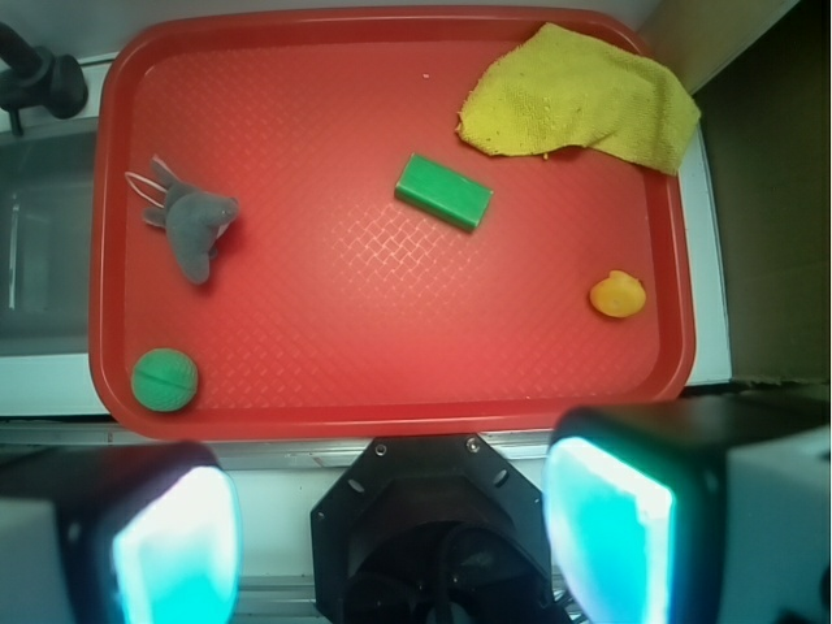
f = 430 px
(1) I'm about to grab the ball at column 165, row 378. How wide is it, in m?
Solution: Around 0.04 m.
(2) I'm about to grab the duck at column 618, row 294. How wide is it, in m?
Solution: Around 0.03 m.
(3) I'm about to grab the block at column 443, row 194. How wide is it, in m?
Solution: Around 0.03 m.
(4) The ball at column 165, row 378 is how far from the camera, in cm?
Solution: Around 27 cm.
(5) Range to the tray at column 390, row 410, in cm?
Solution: Around 29 cm.
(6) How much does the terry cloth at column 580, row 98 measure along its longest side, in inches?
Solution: Around 6 in.
